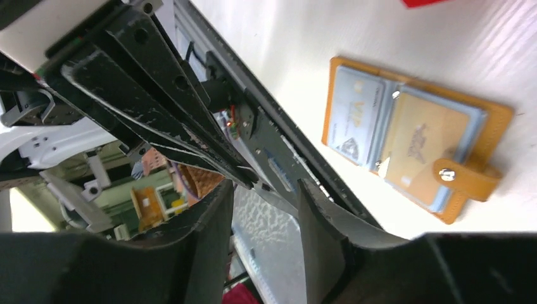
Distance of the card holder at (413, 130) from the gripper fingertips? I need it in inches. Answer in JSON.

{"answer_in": 5.7}

